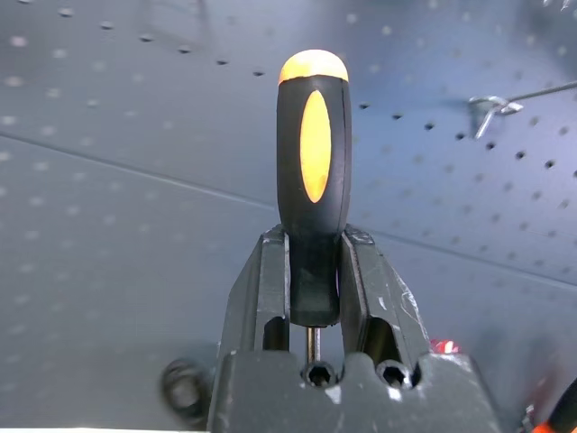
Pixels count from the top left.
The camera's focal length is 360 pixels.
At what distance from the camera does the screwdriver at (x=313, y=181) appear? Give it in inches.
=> 4.2
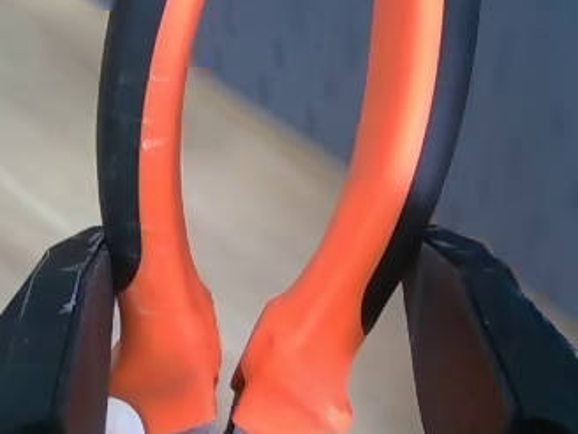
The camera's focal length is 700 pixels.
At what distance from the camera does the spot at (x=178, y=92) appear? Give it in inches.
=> 4.0
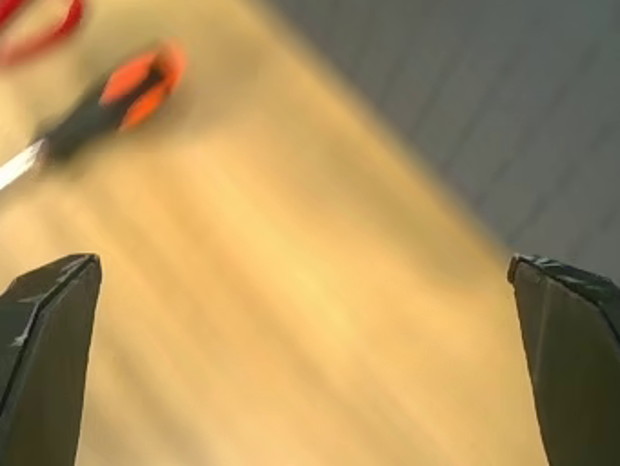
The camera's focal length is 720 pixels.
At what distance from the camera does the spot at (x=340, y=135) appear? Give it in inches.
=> 15.2
